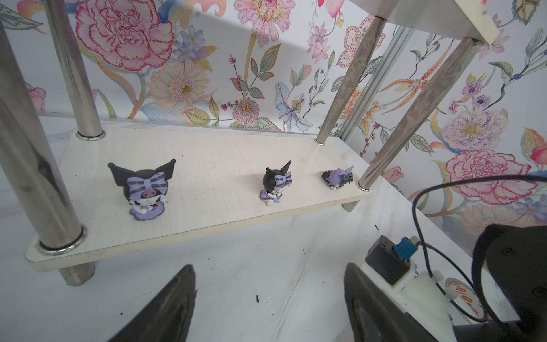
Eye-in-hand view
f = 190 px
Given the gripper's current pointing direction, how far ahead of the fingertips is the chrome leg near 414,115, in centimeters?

Roughly 26.4 centimeters.

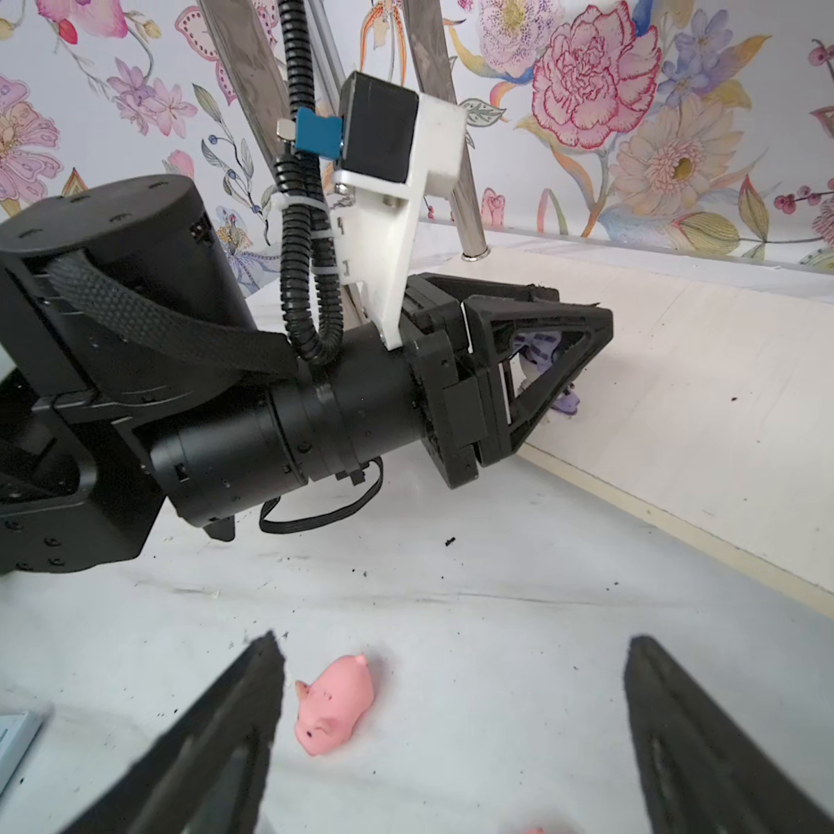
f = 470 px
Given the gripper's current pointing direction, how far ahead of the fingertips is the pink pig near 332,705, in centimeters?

Roughly 9.1 centimeters.

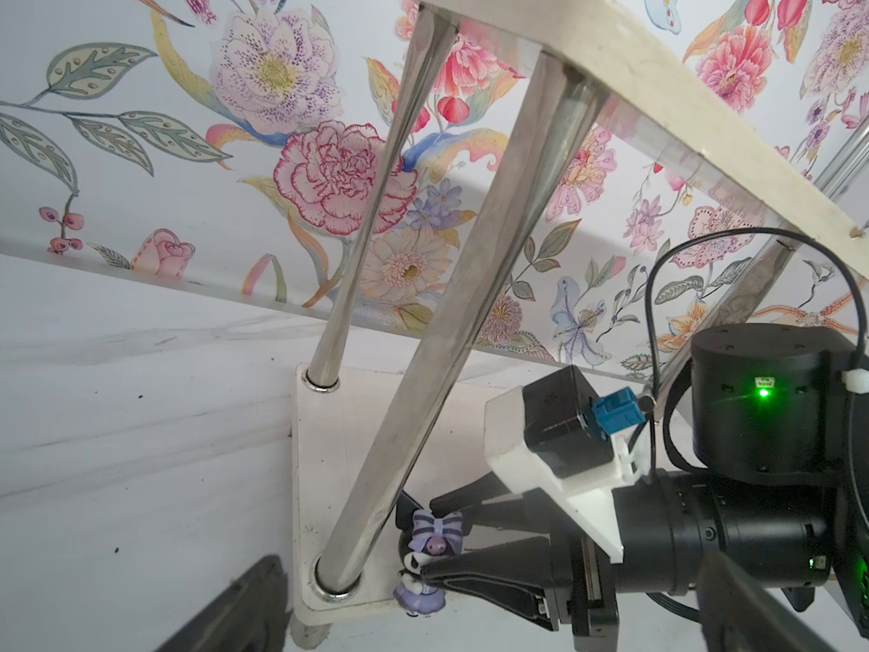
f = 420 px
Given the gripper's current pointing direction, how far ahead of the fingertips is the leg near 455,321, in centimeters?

Roughly 8.5 centimeters.

